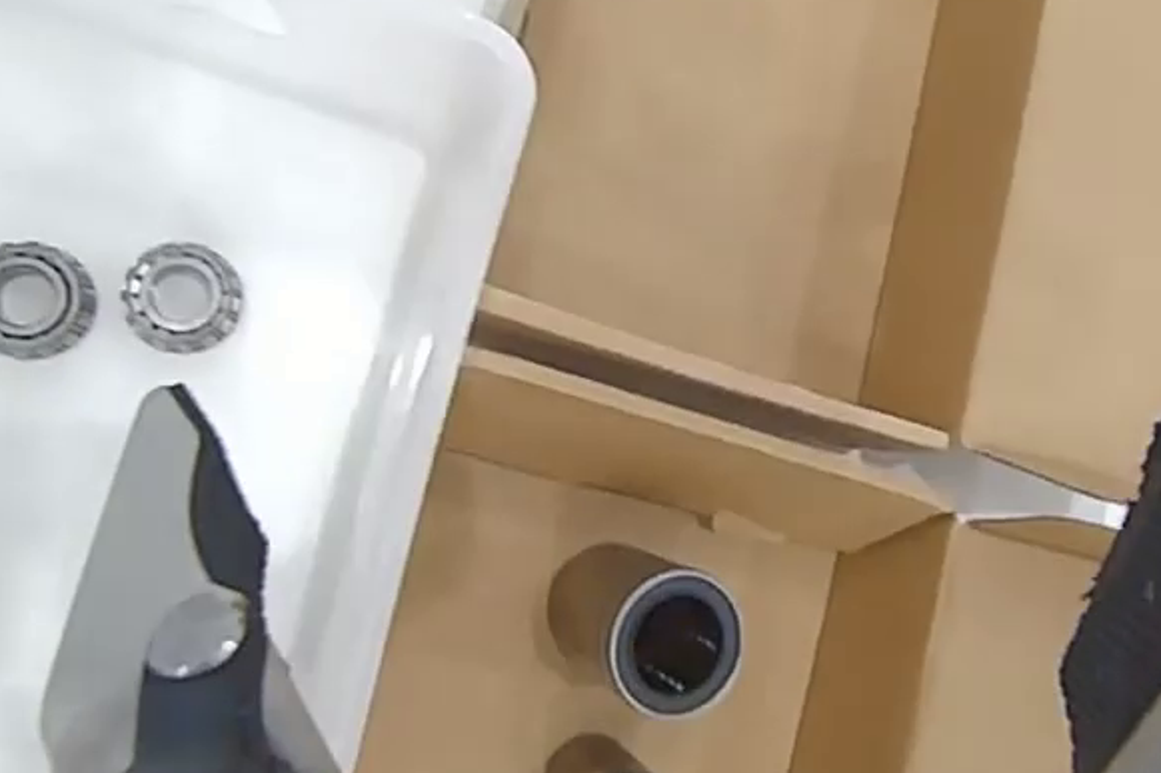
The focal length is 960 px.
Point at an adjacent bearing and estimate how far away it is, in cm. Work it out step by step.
Location: (186, 294)
Edge pixels: (182, 242), (182, 352)
Size in pixels = 352 - 242 = 110 px
Actual size ≈ 3.7 cm
Distance from the camera = focal length · actual size / size in pixels = 960 · 3.7 / 110 = 32.3 cm
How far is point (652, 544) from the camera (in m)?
0.395
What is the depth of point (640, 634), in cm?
33.8
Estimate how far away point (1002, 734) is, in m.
0.360
